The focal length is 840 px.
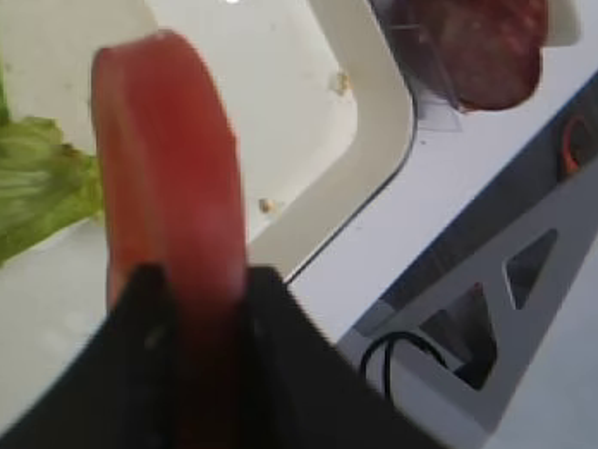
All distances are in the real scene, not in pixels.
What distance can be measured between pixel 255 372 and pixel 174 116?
1.49 inches

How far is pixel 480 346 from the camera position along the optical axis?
1.918 feet

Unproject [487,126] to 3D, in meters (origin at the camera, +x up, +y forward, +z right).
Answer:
(0.048, 0.418, 0.090)

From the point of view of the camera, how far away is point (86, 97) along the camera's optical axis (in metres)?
0.272

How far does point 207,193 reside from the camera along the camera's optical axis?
0.358 ft

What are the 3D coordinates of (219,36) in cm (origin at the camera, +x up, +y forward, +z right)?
(7.1, 31.3, -3.0)

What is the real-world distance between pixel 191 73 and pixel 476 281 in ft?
1.556

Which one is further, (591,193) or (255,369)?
(591,193)

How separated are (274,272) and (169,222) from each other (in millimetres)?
17

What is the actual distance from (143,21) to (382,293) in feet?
0.583

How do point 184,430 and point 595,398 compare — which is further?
point 595,398

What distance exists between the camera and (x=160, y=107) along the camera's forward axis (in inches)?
4.45

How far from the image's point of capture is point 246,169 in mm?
335

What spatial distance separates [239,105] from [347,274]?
97mm

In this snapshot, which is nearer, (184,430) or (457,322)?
(184,430)

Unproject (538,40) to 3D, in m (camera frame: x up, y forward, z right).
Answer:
(0.068, 0.319, 0.088)

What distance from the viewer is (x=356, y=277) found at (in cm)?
38.3

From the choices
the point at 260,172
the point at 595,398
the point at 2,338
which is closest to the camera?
the point at 2,338

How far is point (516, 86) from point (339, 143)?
7.6 cm

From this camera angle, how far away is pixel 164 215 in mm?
108

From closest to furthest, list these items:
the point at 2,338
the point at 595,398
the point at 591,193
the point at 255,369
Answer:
the point at 255,369, the point at 2,338, the point at 591,193, the point at 595,398

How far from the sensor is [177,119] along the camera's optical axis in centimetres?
11.2

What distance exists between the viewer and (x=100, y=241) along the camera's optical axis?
0.982 ft
